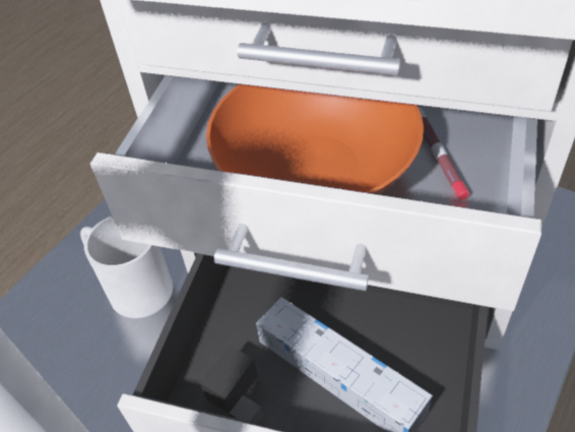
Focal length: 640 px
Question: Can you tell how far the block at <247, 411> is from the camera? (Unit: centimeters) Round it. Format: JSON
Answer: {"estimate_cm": 64}

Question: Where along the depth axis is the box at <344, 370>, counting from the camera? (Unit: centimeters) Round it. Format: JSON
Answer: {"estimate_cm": 64}

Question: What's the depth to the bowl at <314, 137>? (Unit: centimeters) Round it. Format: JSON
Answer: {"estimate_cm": 60}

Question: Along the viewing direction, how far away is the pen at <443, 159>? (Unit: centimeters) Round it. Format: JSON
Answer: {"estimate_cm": 56}

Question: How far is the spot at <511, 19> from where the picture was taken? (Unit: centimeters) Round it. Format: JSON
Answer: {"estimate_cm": 32}

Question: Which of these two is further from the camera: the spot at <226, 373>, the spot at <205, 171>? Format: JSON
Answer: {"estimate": "spot at <226, 373>"}

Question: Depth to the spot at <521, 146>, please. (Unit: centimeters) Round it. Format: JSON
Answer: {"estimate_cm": 50}

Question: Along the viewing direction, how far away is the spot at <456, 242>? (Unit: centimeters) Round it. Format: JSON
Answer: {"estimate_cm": 43}

